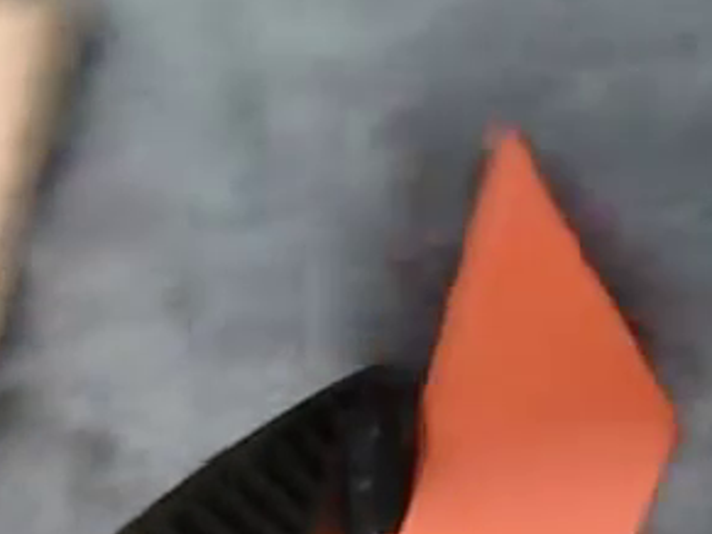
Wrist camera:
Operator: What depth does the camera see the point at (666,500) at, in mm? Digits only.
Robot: 129
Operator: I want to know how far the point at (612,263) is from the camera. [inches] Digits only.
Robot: 4.6
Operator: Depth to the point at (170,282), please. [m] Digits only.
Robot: 0.123
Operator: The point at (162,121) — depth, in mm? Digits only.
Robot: 115
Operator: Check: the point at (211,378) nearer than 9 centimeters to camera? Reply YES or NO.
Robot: NO
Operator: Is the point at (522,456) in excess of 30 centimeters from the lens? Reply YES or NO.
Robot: NO
